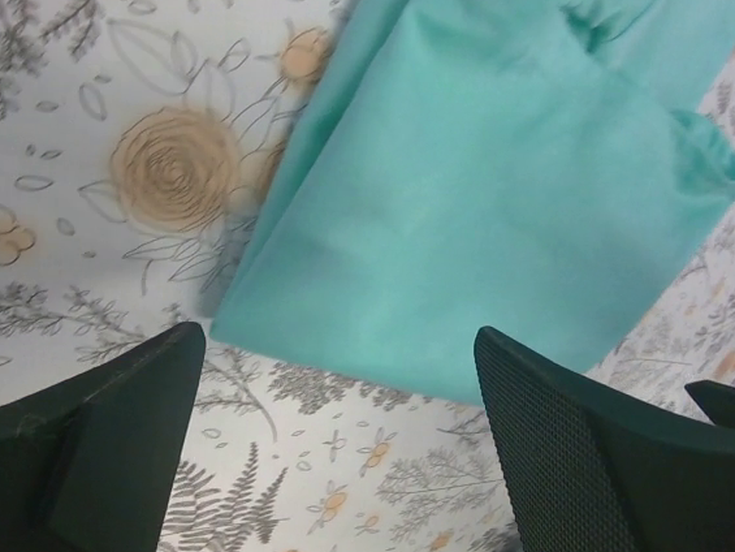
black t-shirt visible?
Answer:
No.
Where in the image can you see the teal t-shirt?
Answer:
(492, 206)
